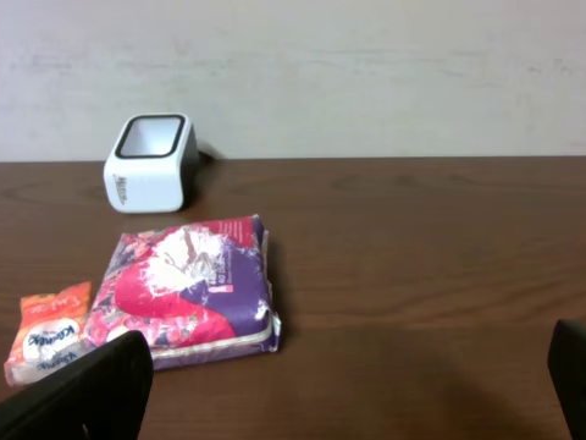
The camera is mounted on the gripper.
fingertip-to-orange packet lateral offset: Left: 7.7 inches.
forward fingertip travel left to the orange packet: 5.1 inches.
